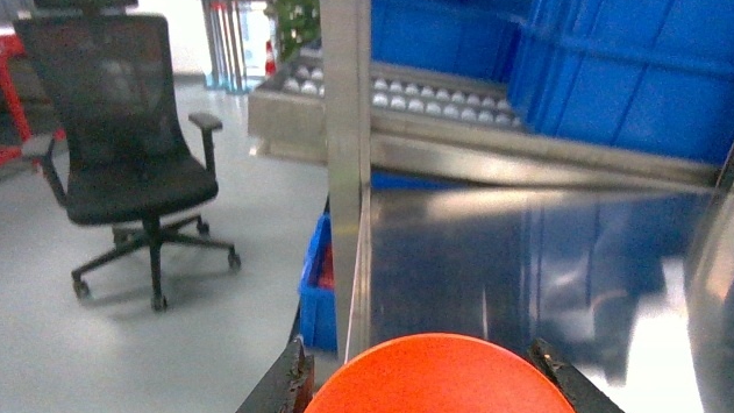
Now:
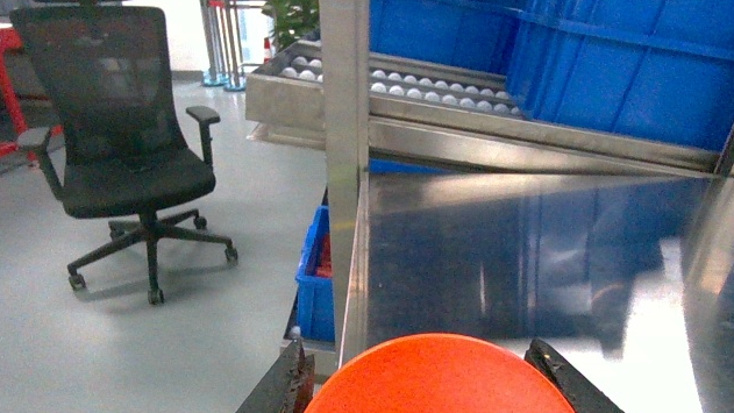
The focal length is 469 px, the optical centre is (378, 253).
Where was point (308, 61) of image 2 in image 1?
[310, 72]
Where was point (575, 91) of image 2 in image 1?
[576, 105]
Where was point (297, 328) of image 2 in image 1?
[300, 337]
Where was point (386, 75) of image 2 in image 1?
[388, 85]
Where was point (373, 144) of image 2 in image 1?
[375, 160]
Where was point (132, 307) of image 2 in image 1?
[135, 314]
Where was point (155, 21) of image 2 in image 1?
[158, 29]
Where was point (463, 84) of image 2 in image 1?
[465, 93]
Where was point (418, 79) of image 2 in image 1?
[419, 90]
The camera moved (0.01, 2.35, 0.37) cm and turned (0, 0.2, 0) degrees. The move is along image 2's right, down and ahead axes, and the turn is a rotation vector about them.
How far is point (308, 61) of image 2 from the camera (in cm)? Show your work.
Match in image 1: (310, 72)
Lens distortion: small
Without the rotation = (310, 72) rotated by (0, -0.2, 0) degrees = (308, 72)
Parallax in y = 72 − 61 = 11 px
Pixels from centre = 72 − 253 = -181 px
Depth = (focal length × move down − pixels from centre × move ahead) ÷ parallax = (469 × 2.35 − (-181) × 0.37) ÷ 11 = (1102.15 − (-66.97)) ÷ 11 = 1169.12 ÷ 11 = 106.3 cm
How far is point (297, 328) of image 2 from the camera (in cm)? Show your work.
Match in image 1: (300, 337)
Lens distortion: small
Without the rotation = (300, 337) rotated by (0, -0.2, 0) degrees = (298, 337)
Parallax in y = 337 − 328 = 9 px, too small to triangulate
Estimated depth ≈ 106.8 cm
